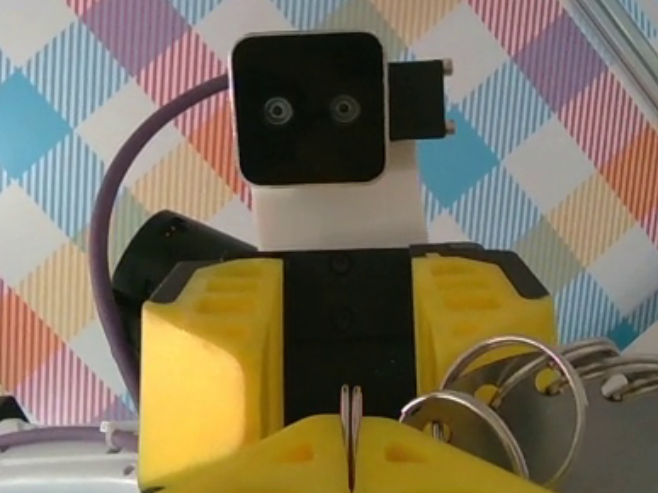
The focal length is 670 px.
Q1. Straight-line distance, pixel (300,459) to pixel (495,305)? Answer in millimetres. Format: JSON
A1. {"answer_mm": 65}

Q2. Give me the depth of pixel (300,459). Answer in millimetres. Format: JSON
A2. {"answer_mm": 82}

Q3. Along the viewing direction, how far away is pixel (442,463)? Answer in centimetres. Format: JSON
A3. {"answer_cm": 7.8}

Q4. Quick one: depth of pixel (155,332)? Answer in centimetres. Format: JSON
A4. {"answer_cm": 12.3}

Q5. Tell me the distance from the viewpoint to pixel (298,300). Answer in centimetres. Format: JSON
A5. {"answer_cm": 17.9}

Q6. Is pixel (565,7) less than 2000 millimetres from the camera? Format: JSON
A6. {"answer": true}

